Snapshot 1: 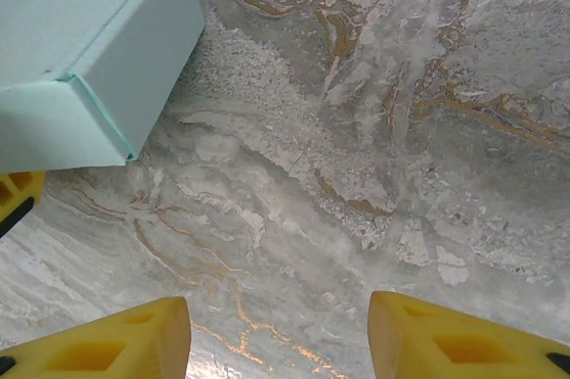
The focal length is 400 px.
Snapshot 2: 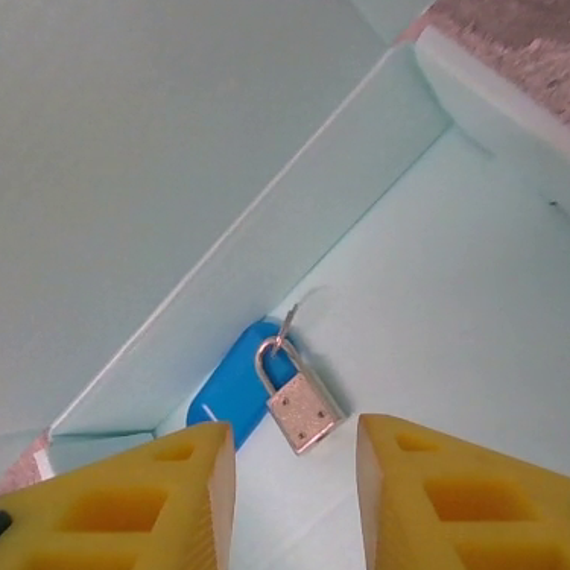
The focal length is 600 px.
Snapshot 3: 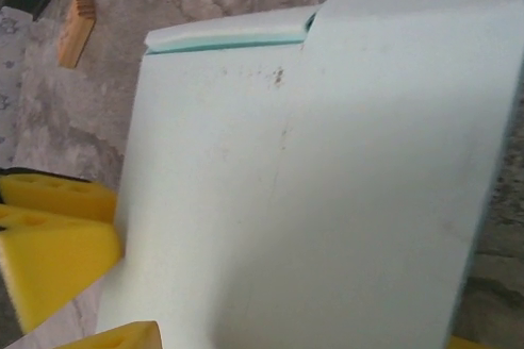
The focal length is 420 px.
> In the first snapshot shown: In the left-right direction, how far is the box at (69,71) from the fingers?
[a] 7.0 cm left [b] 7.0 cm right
a
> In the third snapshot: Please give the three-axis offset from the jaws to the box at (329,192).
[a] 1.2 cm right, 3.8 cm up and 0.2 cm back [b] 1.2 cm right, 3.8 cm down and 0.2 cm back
a
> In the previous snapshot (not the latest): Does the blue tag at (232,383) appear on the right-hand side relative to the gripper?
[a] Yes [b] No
b
